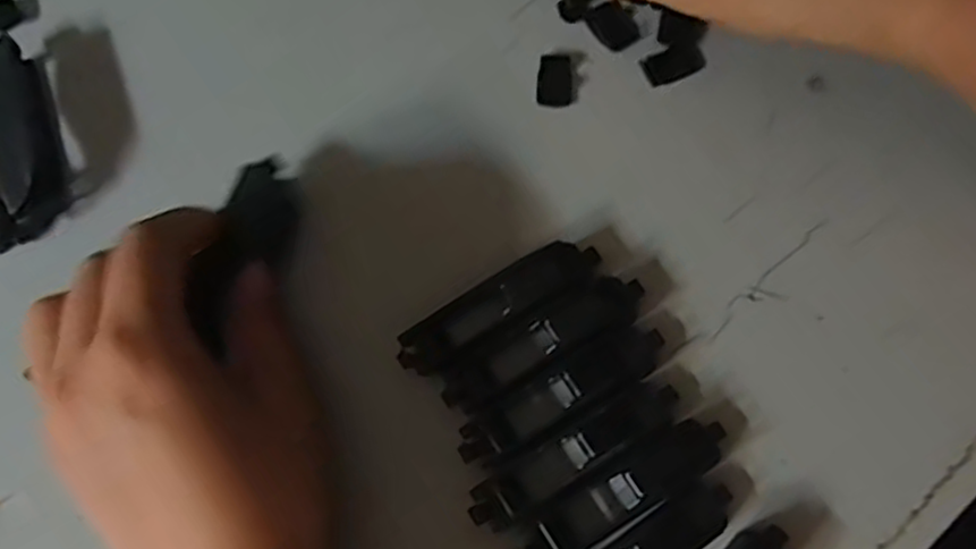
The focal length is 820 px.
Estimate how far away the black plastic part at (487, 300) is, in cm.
28.0
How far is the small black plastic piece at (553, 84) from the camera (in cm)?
30.7
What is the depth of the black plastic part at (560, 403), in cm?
26.9
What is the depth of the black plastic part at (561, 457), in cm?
26.4
